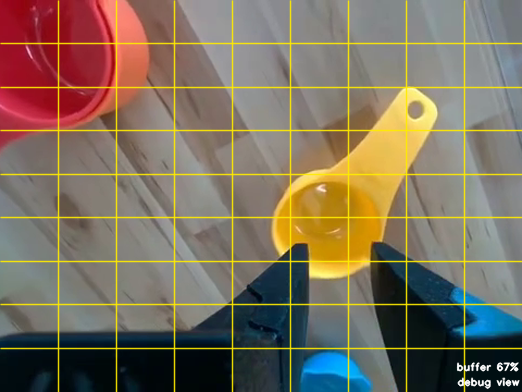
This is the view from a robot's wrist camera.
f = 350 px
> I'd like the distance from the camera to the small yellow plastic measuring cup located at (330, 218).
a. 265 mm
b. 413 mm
a.
